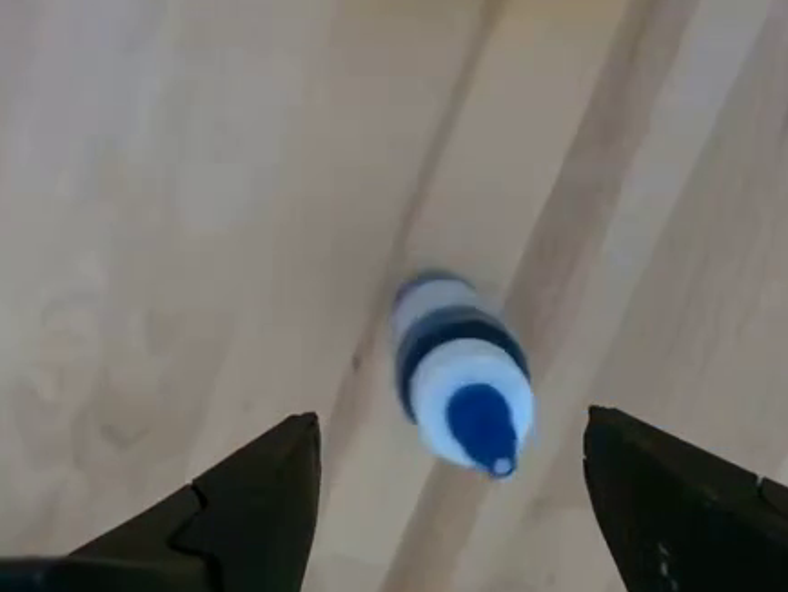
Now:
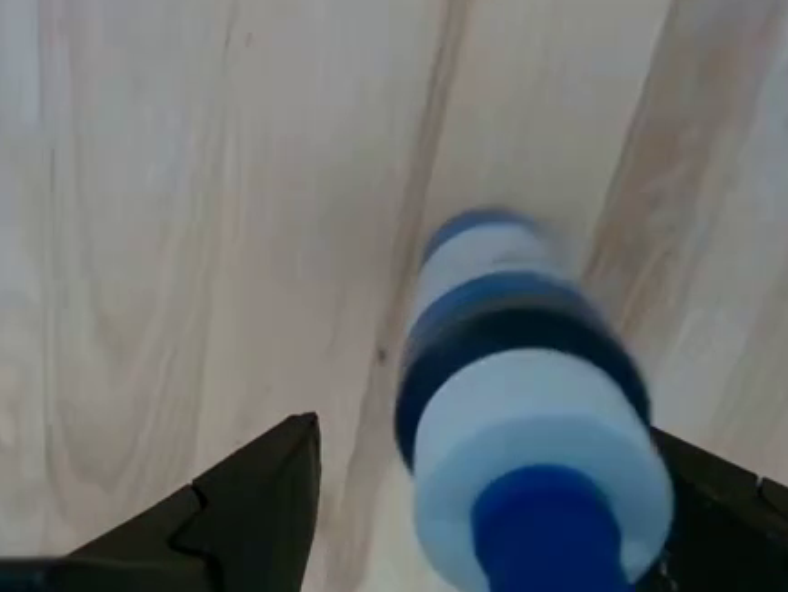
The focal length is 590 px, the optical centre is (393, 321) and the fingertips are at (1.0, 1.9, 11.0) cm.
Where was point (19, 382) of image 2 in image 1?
[72, 358]
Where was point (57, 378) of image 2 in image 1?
[104, 358]
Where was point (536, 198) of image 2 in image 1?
[473, 264]
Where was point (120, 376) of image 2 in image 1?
[152, 364]
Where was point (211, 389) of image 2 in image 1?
[225, 381]
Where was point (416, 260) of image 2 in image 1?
[390, 296]
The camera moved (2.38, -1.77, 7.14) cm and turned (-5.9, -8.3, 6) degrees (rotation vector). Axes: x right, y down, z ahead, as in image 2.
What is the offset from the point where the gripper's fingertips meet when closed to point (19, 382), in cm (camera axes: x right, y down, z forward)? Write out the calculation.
Same point in image 1: (72, 358)
Lens distortion: small
Corrected for the turn = (72, 358) rotated by (5.9, 8.3, -6) degrees = (178, 324)
Parallax in x = 178 - 19 = 159 px
Pixels from centre = 178 - 393 = -215 px
Depth = (focal length * move right - pixels from centre * move ahead) / parallax = (590 * 2.38 - (-215) * 7.14) / 159 = (1404.2 - (-1535.1)) / 159 = 2939.3 / 159 = 18.5 cm
Right of the camera ~ -11.9 cm
Down from the camera ~ 1.9 cm
Offset = (right, down, depth) - fingertips = (-11.9, 1.9, 18.5) - (1.0, 1.9, 11.0) = (-12.9, 0.0, 7.5) cm
Between the fingers? no
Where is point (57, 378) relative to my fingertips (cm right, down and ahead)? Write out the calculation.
Same point in image 1: (104, 358)
Lens distortion: small
Corrected for the turn = (104, 358) rotated by (5.9, 8.3, -6) degrees = (206, 321)
Parallax in x = 206 - 57 = 149 px
Pixels from centre = 206 - 393 = -187 px
Depth = (focal length * move right - pixels from centre * move ahead) / parallax = (590 * 2.38 - (-187) * 7.14) / 149 = (1404.2 - (-1335.18)) / 149 = 2739.38 / 149 = 18.4 cm
Right of the camera = (x - centre x) * depth / focal length = (57 - 393) * 18.4 / 590 = -10.5 cm
Down from the camera = (y - centre y) * depth / focal length = (378 - 321) * 18.4 / 590 = 1.8 cm
Offset = (right, down, depth) - fingertips = (-10.5, 1.8, 18.4) - (1.0, 1.9, 11.0) = (-11.5, -0.1, 7.4) cm
Between the fingers? no
